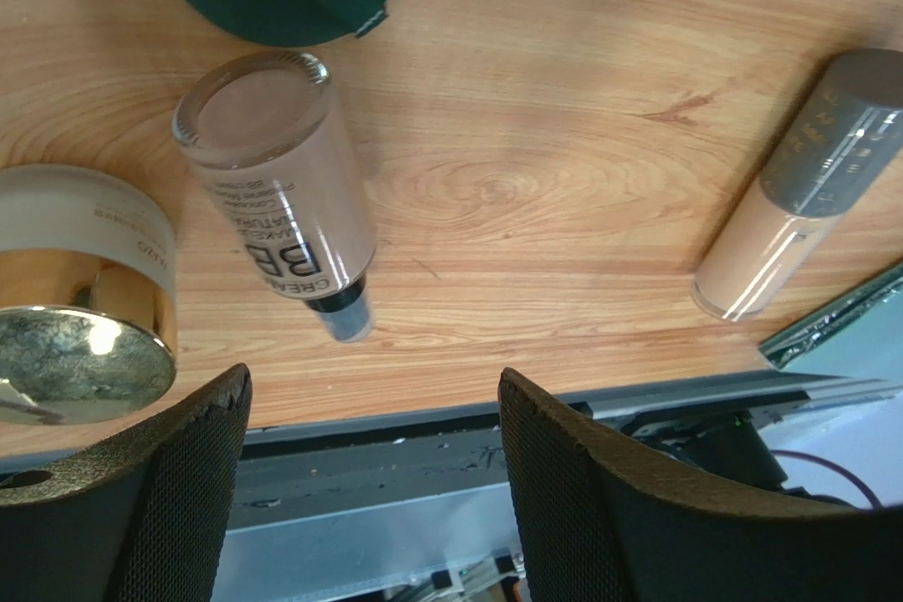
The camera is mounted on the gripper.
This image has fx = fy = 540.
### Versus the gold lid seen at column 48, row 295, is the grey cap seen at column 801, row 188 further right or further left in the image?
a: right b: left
a

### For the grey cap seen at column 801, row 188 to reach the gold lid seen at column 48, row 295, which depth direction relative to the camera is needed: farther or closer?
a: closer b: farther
a

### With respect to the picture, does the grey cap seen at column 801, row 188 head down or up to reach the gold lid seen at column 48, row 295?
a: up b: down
b

